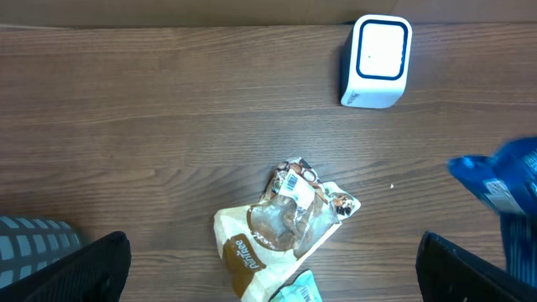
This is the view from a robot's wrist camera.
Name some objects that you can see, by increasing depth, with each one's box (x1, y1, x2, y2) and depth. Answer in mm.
white brown plastic bag: [214, 158, 361, 302]; 374 mm
white cube device: [340, 14, 412, 108]; 403 mm

